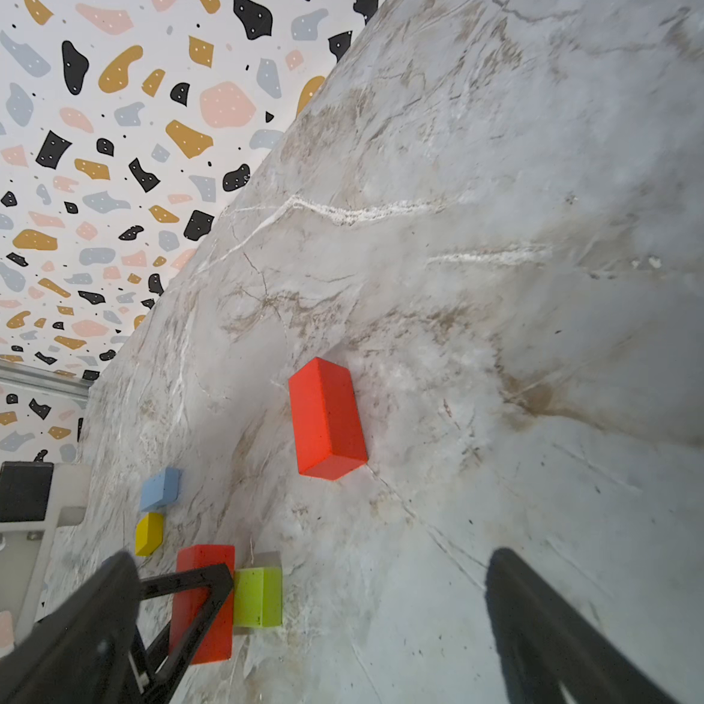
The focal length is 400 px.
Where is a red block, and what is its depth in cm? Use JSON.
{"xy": [323, 407], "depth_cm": 22.9}
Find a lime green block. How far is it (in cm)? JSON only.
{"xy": [255, 582], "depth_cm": 25.3}
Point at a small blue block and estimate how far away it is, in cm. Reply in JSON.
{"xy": [159, 492], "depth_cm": 40.5}
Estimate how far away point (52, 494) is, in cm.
22.9
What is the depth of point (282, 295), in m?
0.358
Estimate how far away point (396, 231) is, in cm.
26.9
